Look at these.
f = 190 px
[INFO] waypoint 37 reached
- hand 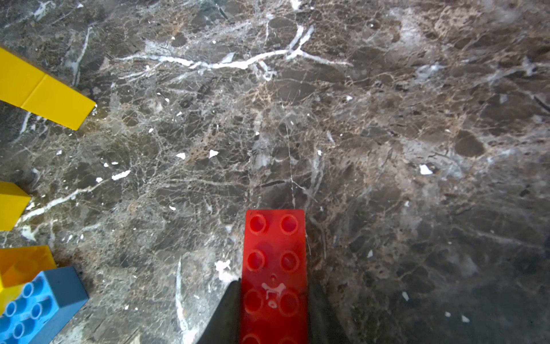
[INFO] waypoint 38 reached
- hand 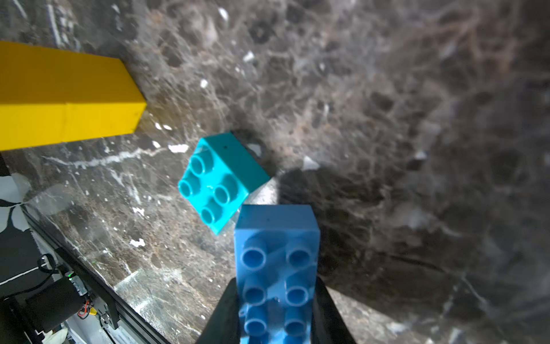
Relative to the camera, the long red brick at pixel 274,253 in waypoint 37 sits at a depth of 9 cm.
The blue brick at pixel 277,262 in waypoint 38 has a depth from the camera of 7 cm.
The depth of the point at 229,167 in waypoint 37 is 15 cm.
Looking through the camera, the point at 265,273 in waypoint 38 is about 8 cm away.
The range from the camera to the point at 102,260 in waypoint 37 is 15 cm.
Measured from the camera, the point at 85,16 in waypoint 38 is 13 cm away.
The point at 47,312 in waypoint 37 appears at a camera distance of 13 cm.
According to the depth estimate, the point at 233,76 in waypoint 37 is 17 cm from the camera.
